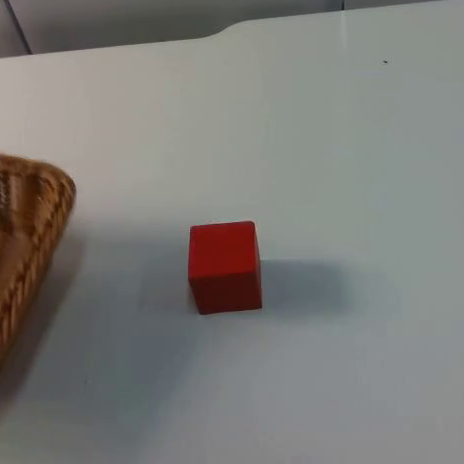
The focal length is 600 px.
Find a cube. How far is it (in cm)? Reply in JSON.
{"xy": [224, 269], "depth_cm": 43.2}
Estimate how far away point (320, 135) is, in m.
0.598
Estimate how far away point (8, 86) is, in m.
0.689
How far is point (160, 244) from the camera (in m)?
0.519
